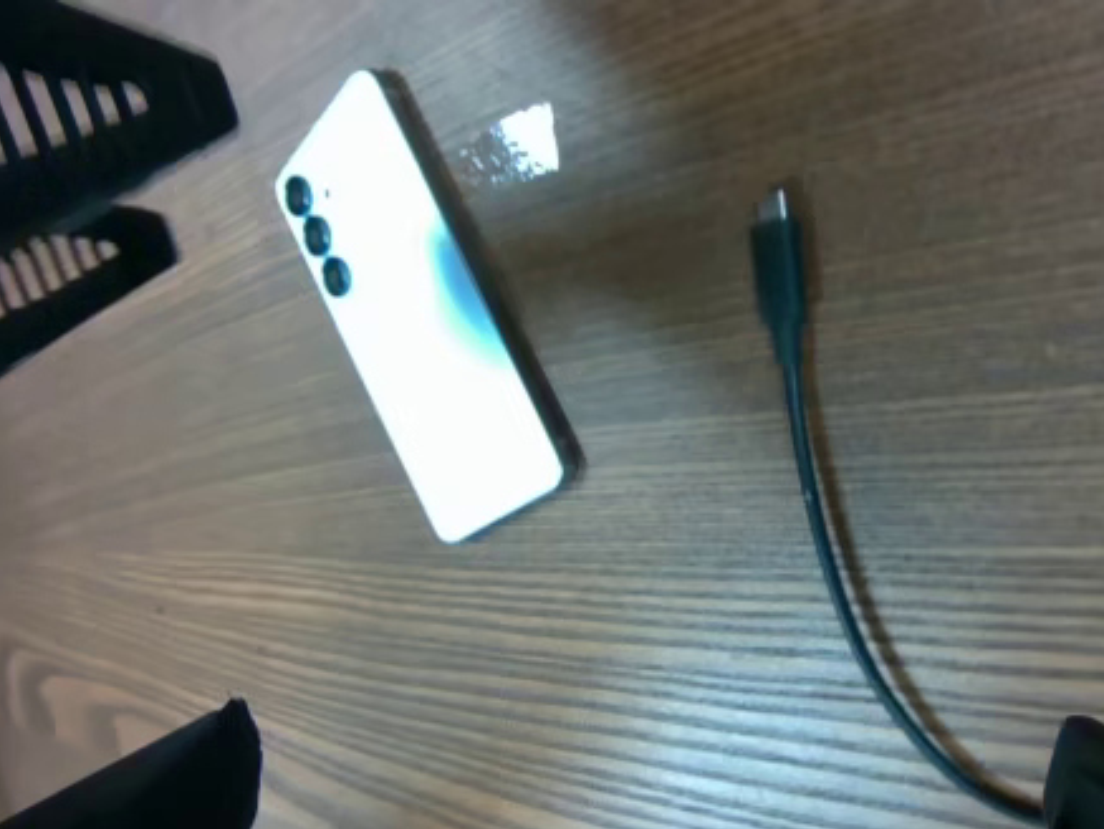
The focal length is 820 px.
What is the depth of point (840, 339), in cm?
19.6
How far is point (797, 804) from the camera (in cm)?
23.6
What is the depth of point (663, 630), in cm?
24.9
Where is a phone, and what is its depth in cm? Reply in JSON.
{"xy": [367, 193], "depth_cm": 27.4}
